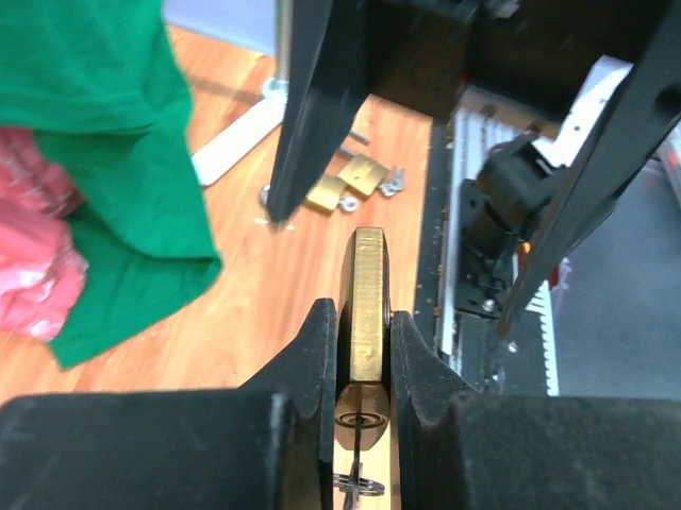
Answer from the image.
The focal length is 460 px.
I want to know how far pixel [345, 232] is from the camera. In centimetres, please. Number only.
51.9
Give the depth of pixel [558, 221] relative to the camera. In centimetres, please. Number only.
13.0
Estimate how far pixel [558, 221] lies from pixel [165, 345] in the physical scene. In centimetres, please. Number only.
36.4
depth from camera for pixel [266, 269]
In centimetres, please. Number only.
47.2
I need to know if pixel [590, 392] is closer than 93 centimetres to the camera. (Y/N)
Y
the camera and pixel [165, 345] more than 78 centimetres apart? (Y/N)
N
